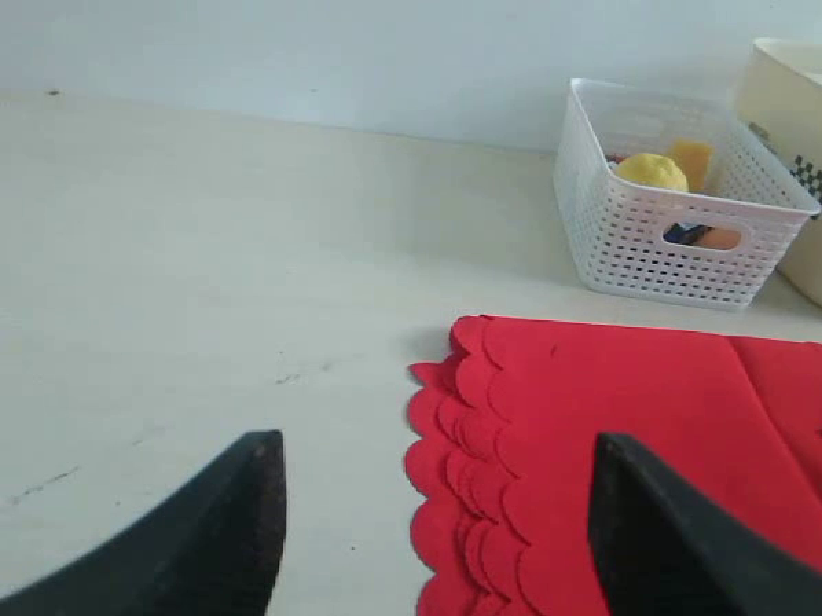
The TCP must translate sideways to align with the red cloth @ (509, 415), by 3.7 cm right.
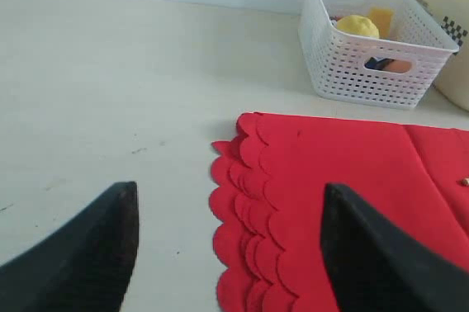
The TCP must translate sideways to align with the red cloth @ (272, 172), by 3.7 cm right.
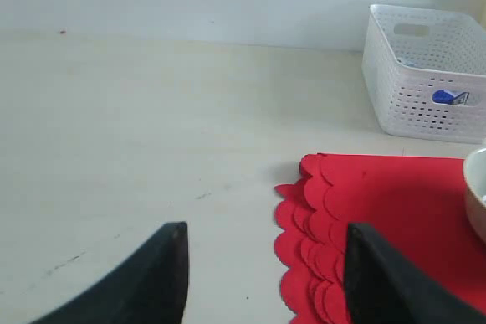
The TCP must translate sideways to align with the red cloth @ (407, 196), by 13.2 cm right.
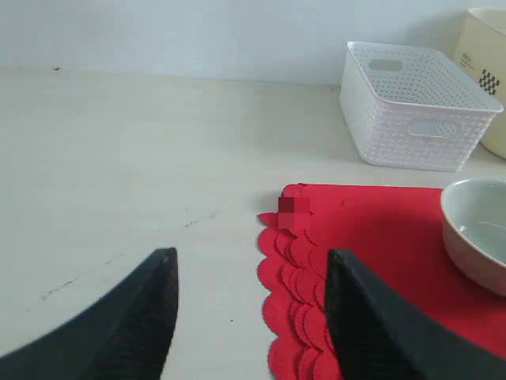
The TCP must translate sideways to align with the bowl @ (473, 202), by 21.3 cm right.
